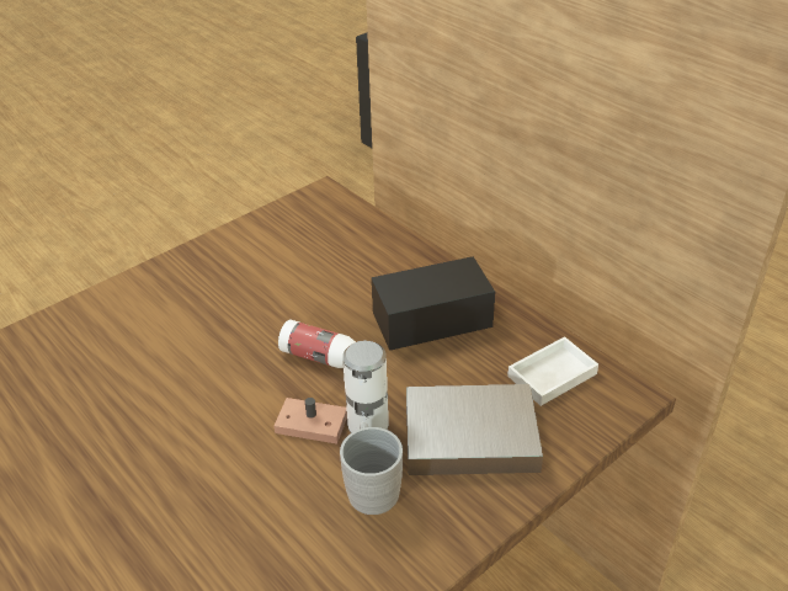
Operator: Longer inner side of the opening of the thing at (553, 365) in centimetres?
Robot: About 10 cm.
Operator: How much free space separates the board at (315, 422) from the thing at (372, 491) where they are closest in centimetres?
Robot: About 4 cm.
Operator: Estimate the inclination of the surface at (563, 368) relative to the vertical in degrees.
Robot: About 90 deg.
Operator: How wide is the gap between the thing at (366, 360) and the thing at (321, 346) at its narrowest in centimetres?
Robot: About 6 cm.
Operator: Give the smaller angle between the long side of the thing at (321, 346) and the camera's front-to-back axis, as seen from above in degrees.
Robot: About 66 deg.
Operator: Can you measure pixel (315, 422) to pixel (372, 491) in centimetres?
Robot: About 16 cm.
